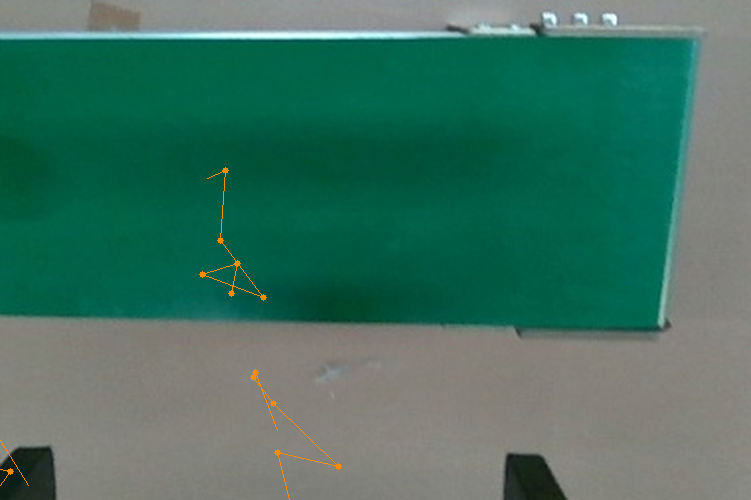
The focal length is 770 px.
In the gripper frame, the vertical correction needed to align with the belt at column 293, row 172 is 4.5 centimetres up.
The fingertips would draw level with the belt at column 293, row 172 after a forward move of 22.6 centimetres.
